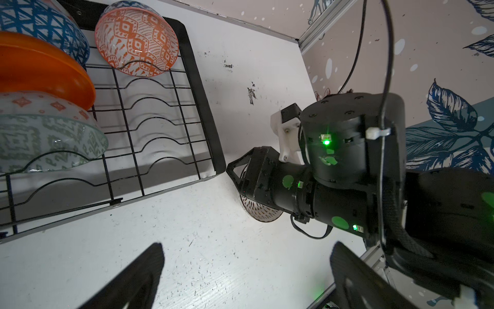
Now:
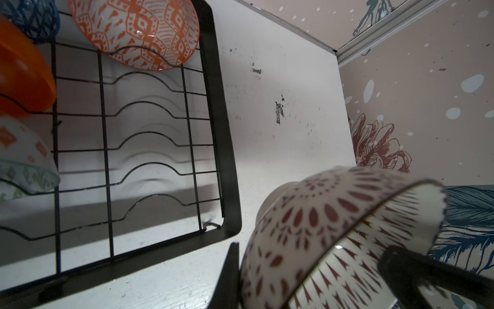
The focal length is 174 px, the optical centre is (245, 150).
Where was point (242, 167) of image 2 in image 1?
[225, 139]
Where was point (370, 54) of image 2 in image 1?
[325, 37]
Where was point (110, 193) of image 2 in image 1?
[136, 157]
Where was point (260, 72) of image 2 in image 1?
[231, 66]
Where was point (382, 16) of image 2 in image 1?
[327, 5]
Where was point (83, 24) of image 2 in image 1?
[103, 51]
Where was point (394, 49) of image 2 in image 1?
[342, 30]
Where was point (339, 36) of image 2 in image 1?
[297, 27]
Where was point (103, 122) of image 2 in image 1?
[123, 113]
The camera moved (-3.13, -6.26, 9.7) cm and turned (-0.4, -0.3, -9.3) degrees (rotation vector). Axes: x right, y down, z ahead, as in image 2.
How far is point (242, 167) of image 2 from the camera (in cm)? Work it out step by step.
Same point in image 1: (225, 139)
Lens distortion: small
Corrected for the turn = (225, 139) rotated by (0.4, 0.3, 9.3) degrees = (228, 135)
Disparity in y = 135 - 167 = -32 px
Pixels from centre = 135 - 150 = -15 px
Depth = (focal length * move down - pixels from centre * move ahead) / disparity = (174 * (-6.26) - (-15) * 9.7) / (-32) = (-1089.24 - (-145.5)) / (-32) = -943.74 / (-32) = 29.5 cm
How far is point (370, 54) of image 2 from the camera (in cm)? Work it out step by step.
Same point in image 1: (325, 37)
Lens distortion: small, but non-square pixels can throw off triangulation
Depth: about 54.2 cm
